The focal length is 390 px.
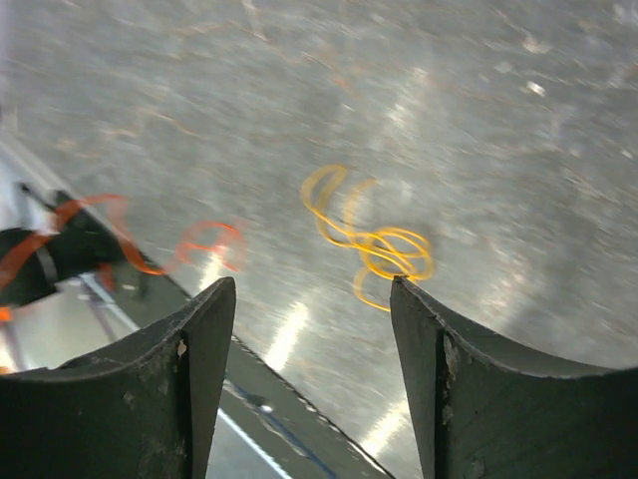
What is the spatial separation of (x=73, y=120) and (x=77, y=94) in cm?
3.7

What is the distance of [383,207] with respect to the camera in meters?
0.310

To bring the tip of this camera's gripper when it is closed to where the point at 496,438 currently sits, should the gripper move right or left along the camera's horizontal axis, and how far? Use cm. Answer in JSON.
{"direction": "right", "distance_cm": 3.3}

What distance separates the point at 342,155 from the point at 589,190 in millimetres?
171

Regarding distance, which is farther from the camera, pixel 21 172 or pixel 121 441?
pixel 21 172

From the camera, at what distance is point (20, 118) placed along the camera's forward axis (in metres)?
0.552

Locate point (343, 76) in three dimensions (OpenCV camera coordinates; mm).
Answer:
(20, -125, 296)

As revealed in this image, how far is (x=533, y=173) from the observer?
25.0cm

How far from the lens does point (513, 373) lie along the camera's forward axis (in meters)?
0.061

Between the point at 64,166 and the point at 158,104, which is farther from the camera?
the point at 64,166

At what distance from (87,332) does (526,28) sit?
0.691 meters

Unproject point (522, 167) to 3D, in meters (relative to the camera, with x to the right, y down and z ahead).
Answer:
(0.134, -0.048, 0.253)

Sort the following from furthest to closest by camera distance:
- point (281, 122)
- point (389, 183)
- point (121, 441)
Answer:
point (281, 122), point (389, 183), point (121, 441)

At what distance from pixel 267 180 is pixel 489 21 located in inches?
8.30

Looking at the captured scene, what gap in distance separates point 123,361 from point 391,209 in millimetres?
256

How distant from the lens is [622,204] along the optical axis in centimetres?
23.2

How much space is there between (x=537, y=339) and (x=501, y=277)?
5.2 centimetres

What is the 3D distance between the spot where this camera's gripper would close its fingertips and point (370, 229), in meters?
0.180

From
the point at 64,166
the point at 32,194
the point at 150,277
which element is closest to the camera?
the point at 150,277

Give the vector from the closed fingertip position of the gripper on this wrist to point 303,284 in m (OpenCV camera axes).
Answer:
(-0.011, 0.024, 0.224)

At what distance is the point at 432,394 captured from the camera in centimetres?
10.0

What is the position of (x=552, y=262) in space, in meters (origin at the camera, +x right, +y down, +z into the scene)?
(0.158, 0.015, 0.259)

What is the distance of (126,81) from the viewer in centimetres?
41.9

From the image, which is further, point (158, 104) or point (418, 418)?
point (158, 104)

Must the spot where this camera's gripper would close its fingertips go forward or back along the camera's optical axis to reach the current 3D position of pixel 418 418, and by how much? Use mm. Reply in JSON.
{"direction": "back", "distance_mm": 35}

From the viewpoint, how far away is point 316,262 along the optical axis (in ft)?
1.176

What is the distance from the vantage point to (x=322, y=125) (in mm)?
317
